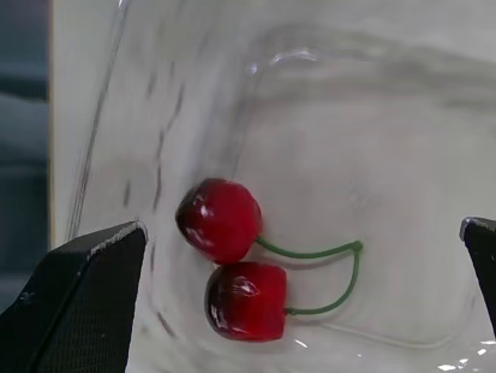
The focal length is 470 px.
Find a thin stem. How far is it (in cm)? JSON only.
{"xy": [357, 250], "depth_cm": 18.3}
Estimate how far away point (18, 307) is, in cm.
6.3
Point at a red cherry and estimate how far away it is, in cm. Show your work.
Position in the image: (245, 291)
Edge pixels: (205, 302), (284, 302)
Size in pixels = 284 − 205 = 79 px
Real size ≈ 2.8 cm
Distance from the camera = focal length × real size / size in pixels = 470 × 2.8 / 79 = 16.7 cm
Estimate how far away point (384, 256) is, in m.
0.182
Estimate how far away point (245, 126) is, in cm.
18.7
